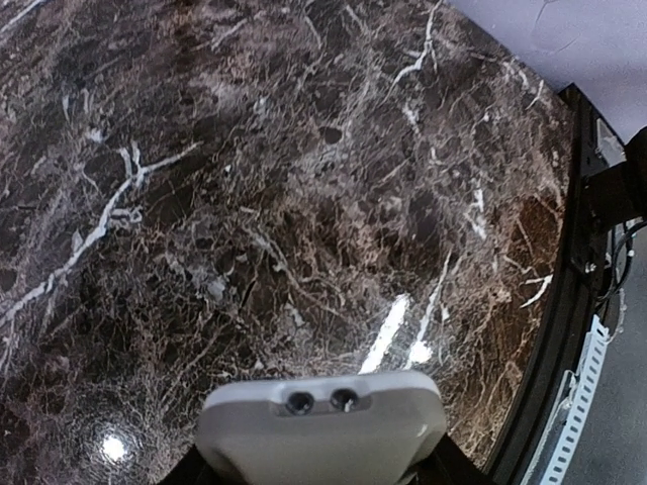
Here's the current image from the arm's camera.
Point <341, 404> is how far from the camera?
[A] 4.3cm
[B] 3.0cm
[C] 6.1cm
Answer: C
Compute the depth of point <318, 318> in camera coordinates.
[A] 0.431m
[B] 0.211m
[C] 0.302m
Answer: B
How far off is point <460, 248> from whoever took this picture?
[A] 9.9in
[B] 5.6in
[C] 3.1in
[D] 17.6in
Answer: A
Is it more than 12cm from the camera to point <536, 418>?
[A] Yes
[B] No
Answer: A
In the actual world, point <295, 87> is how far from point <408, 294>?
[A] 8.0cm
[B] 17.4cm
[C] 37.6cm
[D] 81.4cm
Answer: B
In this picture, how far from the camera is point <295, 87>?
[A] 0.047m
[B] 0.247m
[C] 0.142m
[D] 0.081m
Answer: B
